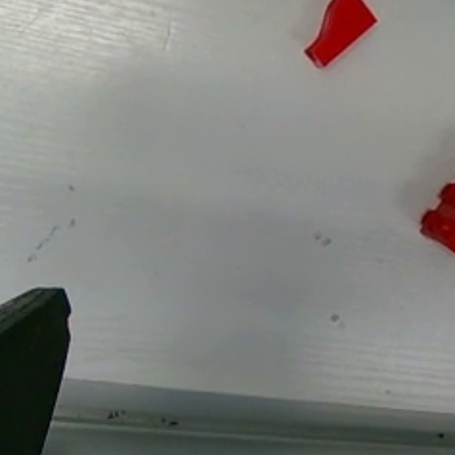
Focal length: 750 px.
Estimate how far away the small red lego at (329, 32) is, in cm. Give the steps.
Physical size ≈ 3.3 cm
Endpoints: (307, 52), (364, 1)
Size in the image = √((364 − 307)² + (52 − 1)²) = 76 px
Depth = focal length × physical size ÷ size in the image = 750 × 3.3 ÷ 76 = 32.6 cm
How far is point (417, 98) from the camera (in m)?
0.358
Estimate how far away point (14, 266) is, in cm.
33.3
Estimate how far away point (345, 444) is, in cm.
39.8
